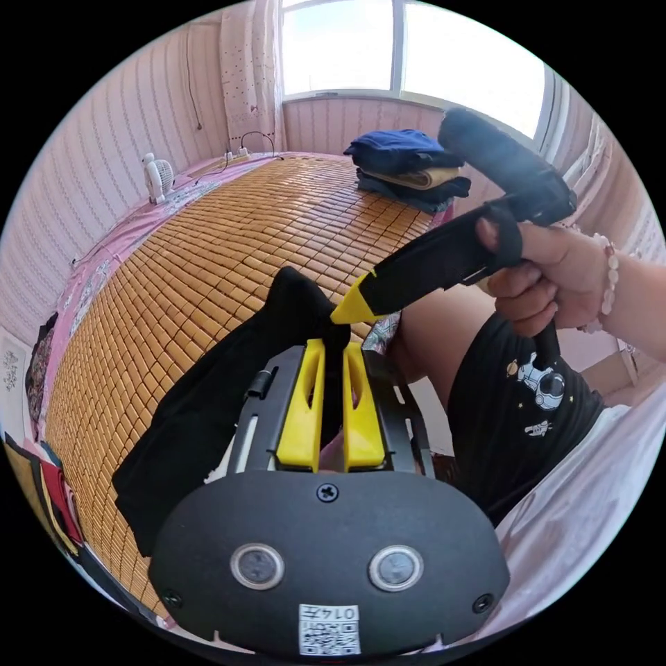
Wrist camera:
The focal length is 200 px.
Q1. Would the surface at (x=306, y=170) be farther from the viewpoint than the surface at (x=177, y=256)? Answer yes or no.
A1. yes

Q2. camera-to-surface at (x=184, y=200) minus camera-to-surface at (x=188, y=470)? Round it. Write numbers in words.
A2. nineteen inches

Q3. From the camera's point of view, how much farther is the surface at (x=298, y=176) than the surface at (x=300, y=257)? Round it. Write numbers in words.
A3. ten inches

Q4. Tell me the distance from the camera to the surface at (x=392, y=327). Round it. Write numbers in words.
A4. sixteen inches

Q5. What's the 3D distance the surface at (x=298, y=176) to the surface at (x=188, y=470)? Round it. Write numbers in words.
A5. forty-two inches

